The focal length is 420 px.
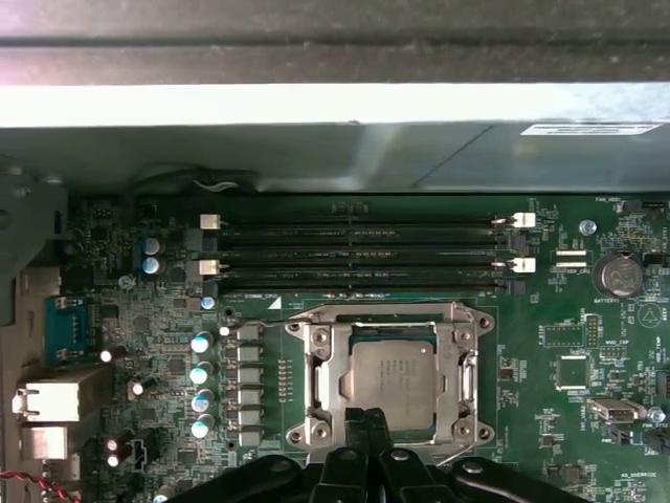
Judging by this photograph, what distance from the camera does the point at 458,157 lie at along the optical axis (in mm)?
131

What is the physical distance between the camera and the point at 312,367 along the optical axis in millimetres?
200

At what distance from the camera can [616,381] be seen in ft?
0.681

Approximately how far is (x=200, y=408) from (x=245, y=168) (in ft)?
0.375

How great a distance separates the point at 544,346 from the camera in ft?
0.677

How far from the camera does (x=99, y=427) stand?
0.665 feet

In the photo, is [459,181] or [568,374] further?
[568,374]

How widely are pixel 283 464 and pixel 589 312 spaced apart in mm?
176

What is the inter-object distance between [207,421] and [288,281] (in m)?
0.078

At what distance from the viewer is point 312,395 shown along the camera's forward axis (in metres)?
0.200

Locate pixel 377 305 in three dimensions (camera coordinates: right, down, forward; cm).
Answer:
(2.1, 2.3, 20.3)

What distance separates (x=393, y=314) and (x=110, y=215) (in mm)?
147

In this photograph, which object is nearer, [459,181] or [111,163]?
[111,163]

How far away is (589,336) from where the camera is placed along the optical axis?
0.207 meters

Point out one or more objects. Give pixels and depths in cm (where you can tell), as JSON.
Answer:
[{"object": "thin wire lever", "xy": [274, 323]}, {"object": "cpu cover", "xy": [322, 369], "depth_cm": 19.7}]

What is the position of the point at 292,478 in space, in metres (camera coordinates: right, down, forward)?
(-0.010, 0.053, 0.099)

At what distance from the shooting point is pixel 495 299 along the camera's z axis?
0.205 meters

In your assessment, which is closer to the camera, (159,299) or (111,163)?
(111,163)
